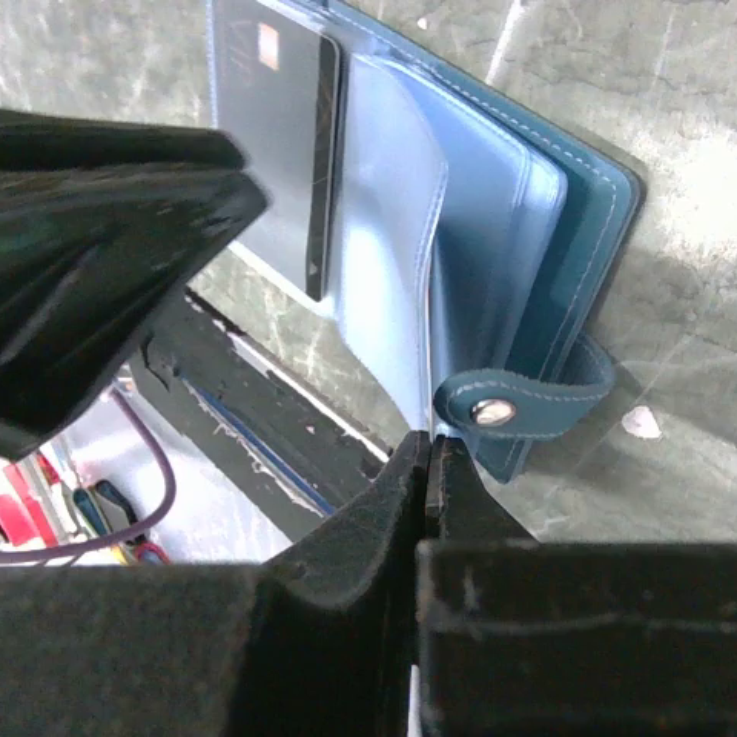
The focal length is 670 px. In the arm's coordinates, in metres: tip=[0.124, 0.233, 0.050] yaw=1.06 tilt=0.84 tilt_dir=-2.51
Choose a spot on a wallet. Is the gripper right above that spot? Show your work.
Wallet: at (485, 208)
Where the gripper would land: (529, 393)
Offset right in the image ≈ -0.015 m
Offset up in the image ≈ 0.045 m
Image right, in the arm's axes = (cos(yaw), sin(yaw)) = (cos(1.06), sin(1.06)) = (0.489, 0.872)
Image up, in the arm's axes = (-sin(yaw), cos(yaw)) = (-0.872, 0.489)
Move = offset right × image right + offset up × image up = -0.015 × (0.489, 0.872) + 0.045 × (-0.872, 0.489) = (-0.047, 0.009) m
Target = tip + move = (0.124, 0.233) + (-0.047, 0.009) = (0.077, 0.242) m
Distance to move = √((-0.047)² + 0.009²) = 0.048 m
Lined up (within 0.02 m)? 0.048 ≥ 0.02, so no
